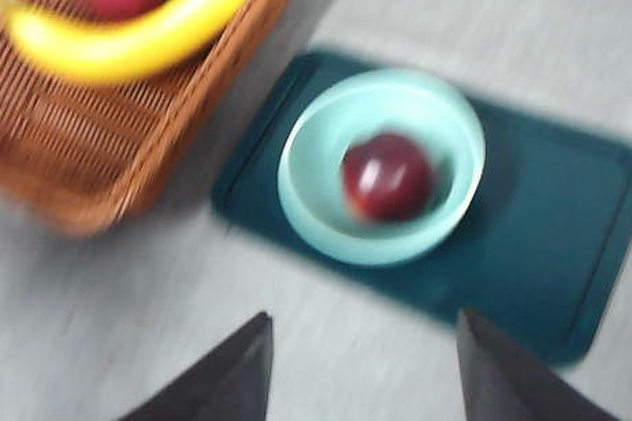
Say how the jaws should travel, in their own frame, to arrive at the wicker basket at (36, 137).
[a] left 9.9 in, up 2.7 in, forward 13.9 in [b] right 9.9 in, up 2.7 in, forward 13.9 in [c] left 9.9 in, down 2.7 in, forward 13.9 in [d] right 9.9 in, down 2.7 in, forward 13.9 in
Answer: c
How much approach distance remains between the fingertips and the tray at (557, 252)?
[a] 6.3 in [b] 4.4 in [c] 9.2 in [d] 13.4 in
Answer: c
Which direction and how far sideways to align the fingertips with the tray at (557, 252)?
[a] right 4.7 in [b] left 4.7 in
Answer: a
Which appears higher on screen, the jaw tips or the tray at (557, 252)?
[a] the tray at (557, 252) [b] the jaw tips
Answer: a
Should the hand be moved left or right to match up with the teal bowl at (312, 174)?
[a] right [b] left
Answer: b
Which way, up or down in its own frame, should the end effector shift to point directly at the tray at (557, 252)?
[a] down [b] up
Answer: a
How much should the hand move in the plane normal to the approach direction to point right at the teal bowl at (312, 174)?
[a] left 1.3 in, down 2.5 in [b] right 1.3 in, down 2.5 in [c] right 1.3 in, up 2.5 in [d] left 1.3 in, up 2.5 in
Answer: a
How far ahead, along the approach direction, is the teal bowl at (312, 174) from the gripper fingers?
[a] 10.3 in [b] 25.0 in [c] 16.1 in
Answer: a
